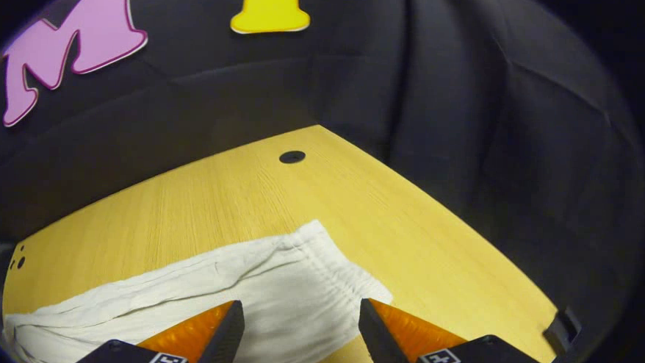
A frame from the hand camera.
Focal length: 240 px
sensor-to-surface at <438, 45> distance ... 491 mm
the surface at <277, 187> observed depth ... 413 mm
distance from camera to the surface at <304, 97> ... 555 mm
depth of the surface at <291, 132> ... 639 mm
